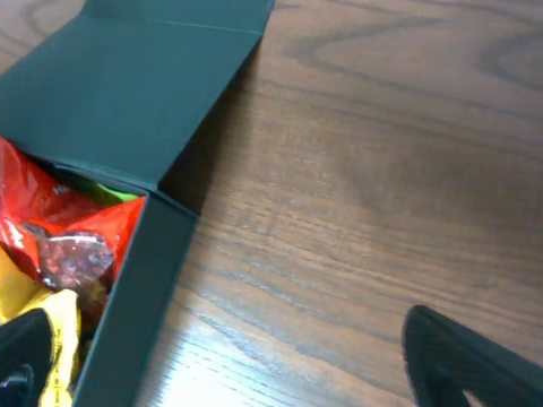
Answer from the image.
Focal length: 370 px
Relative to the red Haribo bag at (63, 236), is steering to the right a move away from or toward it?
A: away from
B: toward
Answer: A
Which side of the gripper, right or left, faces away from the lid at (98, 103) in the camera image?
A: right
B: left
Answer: A
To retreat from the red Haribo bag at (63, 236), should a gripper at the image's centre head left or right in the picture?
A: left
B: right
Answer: B
